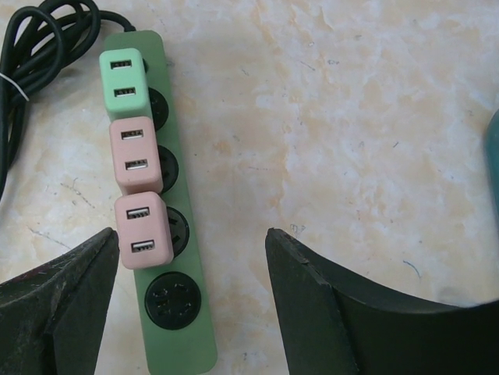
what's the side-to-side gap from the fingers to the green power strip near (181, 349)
For the green power strip near (181, 349): 1.0 centimetres to the left.

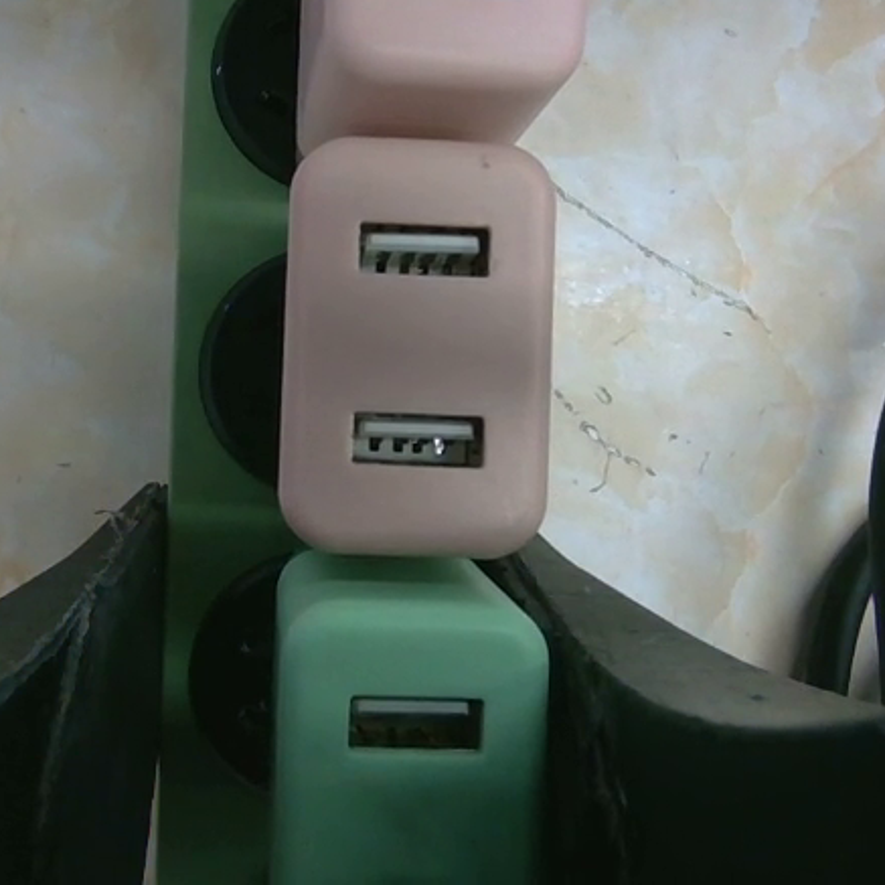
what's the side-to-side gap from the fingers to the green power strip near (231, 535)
For the green power strip near (231, 535): 1.3 centimetres to the left.

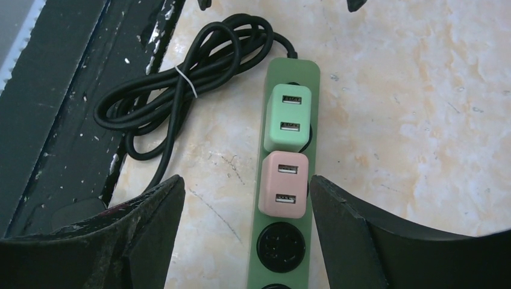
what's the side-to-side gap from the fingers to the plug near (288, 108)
For the plug near (288, 108): 2.5 centimetres to the right.

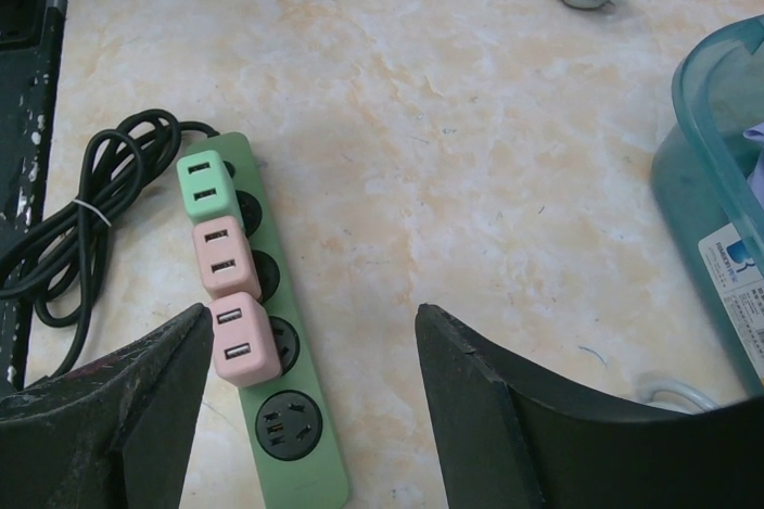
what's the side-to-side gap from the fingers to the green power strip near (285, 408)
For the green power strip near (285, 408): 2.0 centimetres to the left.

